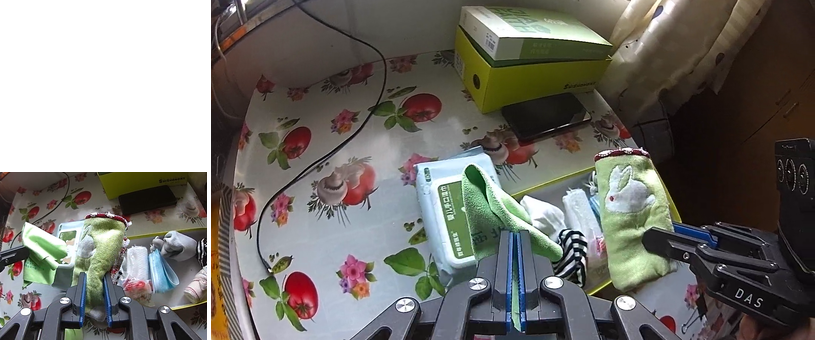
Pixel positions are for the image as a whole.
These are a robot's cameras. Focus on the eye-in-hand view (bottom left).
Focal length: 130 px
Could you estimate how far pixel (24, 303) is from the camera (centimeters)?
33.5 centimeters.
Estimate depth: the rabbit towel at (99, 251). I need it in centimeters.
11.7 centimeters.
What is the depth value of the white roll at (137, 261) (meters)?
0.249 meters.
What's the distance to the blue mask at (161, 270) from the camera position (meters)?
0.217 meters.
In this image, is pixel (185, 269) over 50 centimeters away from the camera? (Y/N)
N.
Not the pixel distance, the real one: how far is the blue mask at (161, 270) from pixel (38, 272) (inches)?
8.3 inches.
